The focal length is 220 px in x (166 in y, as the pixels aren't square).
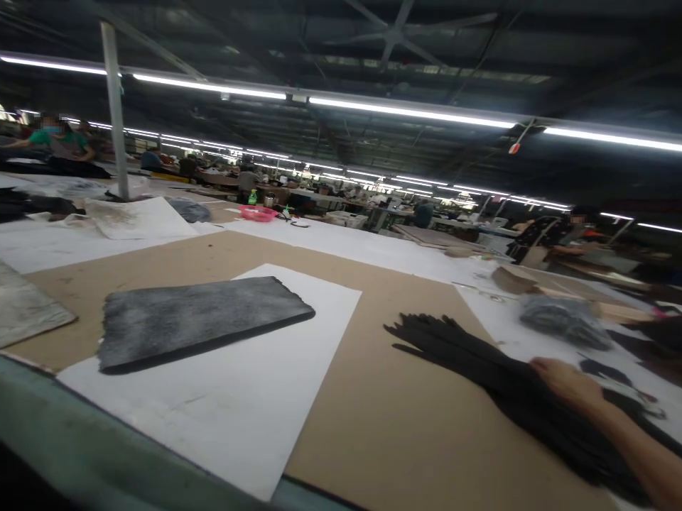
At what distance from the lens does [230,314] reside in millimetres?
528

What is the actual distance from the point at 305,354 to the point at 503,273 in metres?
1.332

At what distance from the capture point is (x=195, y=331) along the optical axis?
17.78 inches

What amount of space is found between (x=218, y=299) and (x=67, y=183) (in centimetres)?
146.5

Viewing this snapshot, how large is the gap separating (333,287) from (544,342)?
70.4 centimetres

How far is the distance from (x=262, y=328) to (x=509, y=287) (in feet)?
4.457

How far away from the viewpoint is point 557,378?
1.427 feet

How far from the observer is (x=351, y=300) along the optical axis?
0.719 m

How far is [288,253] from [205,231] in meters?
0.471

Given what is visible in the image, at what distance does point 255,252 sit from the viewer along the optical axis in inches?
37.32

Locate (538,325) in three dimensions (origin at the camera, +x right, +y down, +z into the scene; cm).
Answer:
(67.6, 32.0, 83.7)

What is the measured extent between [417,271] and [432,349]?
0.678m

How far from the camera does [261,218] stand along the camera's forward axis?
1.573m

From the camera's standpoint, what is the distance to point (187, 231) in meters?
0.996

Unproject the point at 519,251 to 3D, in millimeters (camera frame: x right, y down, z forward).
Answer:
(2177, -75, 2900)

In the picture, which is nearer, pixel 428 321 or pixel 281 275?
pixel 428 321

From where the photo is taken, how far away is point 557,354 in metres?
0.726

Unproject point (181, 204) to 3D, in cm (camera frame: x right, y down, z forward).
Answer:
(-93.0, -39.1, 118.6)

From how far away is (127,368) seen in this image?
339 mm
